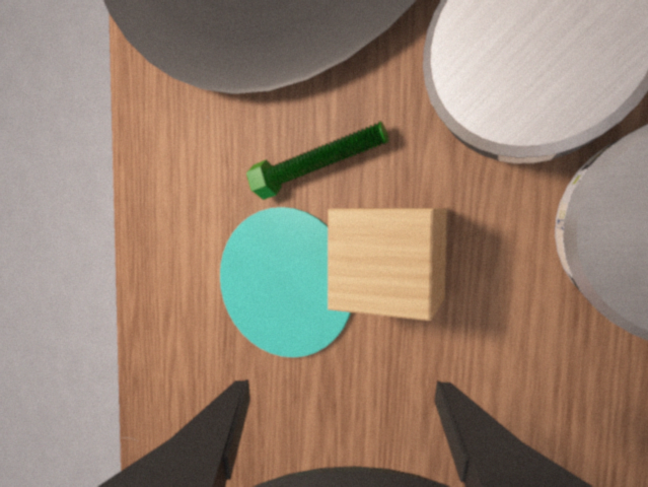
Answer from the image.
> The spot at (62,128) is it farther from camera than the spot at (288,78)? (yes/no)
Yes
> Let me know the depth of the can near (535,72). Reply in plain English.
It's roughly 15.5 centimetres from the lens.
> Assess if the cube near (386,261) is at a larger distance from the camera than the bolt near (314,159). (yes/no)
No
